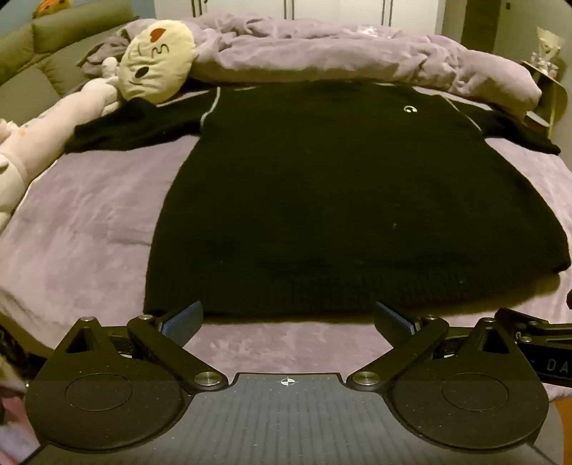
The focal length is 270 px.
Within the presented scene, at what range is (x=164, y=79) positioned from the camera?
1.879 ft

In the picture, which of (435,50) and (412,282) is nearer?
(412,282)

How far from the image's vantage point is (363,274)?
0.813 ft

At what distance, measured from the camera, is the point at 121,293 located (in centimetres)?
25.6

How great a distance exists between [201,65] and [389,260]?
689 millimetres

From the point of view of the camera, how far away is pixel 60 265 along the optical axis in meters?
0.277

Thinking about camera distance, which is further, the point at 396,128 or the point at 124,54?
the point at 124,54

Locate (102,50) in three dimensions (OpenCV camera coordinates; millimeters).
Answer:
(-666, -674, 615)

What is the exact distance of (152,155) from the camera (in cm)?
42.5

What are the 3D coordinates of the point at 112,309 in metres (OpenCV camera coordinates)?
(-0.192, 0.081, 0.243)

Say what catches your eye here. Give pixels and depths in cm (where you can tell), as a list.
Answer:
- purple blanket (89, 222): 32.1 cm
- long pale plush toy (72, 107)
- heaped duvet (322, 54): 60.2 cm

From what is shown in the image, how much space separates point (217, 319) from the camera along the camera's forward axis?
0.240 m

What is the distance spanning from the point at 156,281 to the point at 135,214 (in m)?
0.133

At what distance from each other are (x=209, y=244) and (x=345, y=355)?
17.5cm

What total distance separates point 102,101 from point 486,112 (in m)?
1.062

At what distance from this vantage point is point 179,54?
0.561 m

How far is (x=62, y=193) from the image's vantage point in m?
0.368

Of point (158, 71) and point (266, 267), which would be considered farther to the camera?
point (158, 71)
